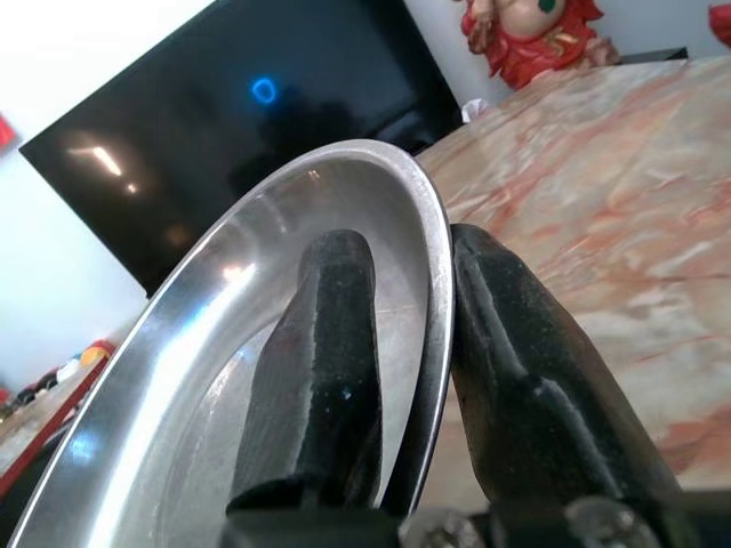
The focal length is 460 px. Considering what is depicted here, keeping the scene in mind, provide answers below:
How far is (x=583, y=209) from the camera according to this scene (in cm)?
39.3

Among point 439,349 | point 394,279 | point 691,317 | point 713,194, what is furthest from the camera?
point 713,194

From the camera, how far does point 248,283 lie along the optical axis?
0.691ft

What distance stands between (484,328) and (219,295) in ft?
0.563

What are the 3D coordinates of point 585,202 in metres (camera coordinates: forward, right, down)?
(0.400, 0.190, -0.057)

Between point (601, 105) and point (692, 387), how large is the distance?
47.1cm

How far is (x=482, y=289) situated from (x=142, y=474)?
7.19 inches

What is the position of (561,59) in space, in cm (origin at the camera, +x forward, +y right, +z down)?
(114.8, 48.7, -52.1)

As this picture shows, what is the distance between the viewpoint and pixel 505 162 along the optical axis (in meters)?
0.605

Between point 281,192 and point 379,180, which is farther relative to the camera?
point 281,192

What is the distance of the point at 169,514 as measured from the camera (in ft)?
0.556

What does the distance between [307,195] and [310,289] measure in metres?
0.109

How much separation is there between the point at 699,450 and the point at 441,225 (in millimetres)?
166

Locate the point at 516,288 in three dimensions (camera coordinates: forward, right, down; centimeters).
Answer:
(7.2, 2.3, 0.3)

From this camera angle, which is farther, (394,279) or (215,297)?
(215,297)

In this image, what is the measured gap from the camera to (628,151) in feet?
1.422

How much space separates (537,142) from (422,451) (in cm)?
60.2

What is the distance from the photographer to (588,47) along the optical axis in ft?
3.746

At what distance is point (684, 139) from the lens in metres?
0.391

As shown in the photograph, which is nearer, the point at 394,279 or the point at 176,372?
the point at 394,279

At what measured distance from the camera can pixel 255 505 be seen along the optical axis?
0.207ft

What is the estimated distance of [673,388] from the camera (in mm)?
206

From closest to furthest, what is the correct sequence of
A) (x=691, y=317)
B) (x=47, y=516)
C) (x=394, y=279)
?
(x=394, y=279) < (x=47, y=516) < (x=691, y=317)
